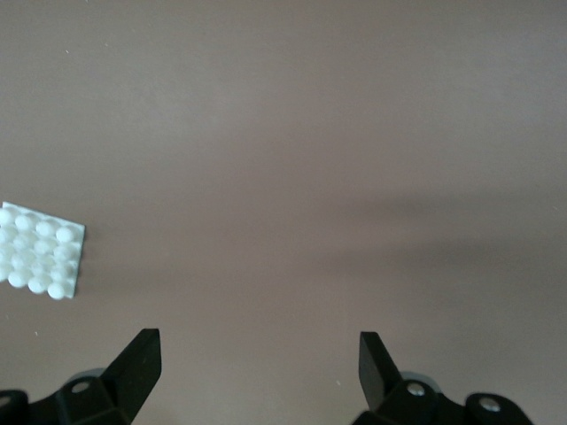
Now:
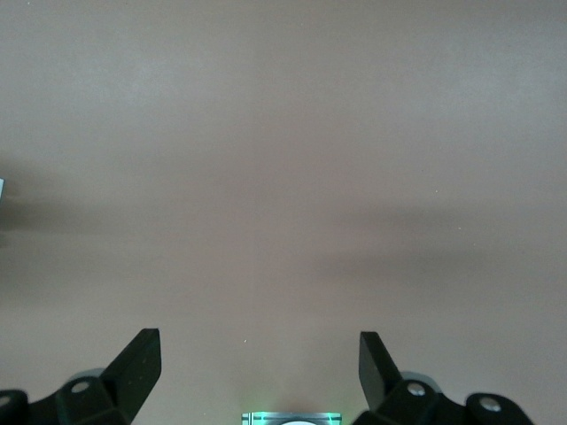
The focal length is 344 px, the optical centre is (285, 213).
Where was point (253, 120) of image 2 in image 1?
[343, 143]
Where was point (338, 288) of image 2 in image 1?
[443, 320]
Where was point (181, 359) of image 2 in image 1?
[270, 403]
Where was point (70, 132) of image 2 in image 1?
[148, 170]
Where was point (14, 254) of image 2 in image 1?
[97, 299]
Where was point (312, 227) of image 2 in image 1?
[411, 255]
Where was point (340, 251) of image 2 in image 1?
[444, 279]
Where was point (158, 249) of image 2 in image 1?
[243, 287]
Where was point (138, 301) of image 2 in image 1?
[223, 343]
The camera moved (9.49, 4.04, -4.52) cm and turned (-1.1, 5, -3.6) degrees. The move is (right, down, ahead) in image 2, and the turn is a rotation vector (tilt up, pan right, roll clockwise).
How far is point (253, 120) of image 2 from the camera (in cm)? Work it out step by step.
Match in image 1: (343, 143)
Lens distortion: small
With the camera's turn undone = (343, 143) rotated by (1.1, -5, 3.6) degrees = (317, 140)
Shift in x = 317 - 253 = 64 px
Pixels from centre = 317 - 285 = 32 px
Depth = (focal length × move right - pixels from centre × move ahead) / shift = (344 × 9.49 - 32 × (-4.52)) / 64 = (3264.56 - (-144.64)) / 64 = 3409.2 / 64 = 53.3 cm
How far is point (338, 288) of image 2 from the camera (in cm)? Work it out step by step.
Match in image 1: (443, 320)
Lens distortion: small
With the camera's turn undone = (443, 320) rotated by (1.1, -5, 3.6) degrees = (401, 318)
Shift in x = 401 - 338 = 63 px
Pixels from centre = 401 - 285 = 116 px
Depth = (focal length × move right - pixels from centre × move ahead) / shift = (344 × 9.49 - 116 × (-4.52)) / 63 = (3264.56 - (-524.32)) / 63 = 3788.88 / 63 = 60.1 cm
